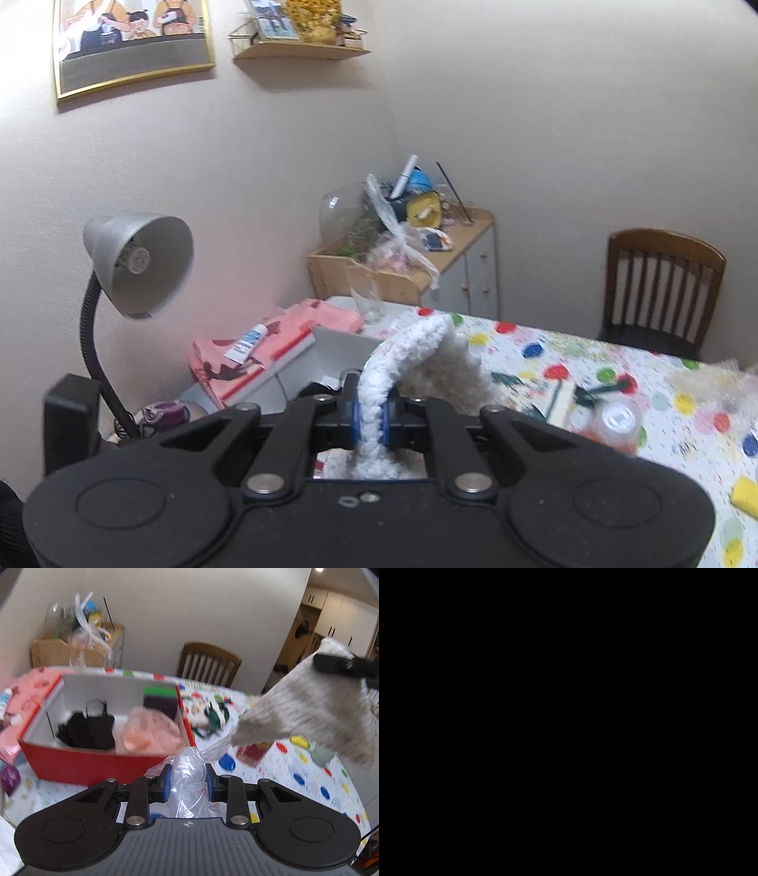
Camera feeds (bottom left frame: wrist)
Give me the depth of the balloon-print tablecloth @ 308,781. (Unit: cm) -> ~41.1 cm.
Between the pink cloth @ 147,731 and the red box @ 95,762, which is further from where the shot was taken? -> The pink cloth.
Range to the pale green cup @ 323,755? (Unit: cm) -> ~45.5 cm.
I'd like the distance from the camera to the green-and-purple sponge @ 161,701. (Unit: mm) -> ~332 mm.
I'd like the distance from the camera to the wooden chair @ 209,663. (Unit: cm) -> ~126.8 cm.
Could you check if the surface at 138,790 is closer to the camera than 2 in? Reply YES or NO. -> NO.
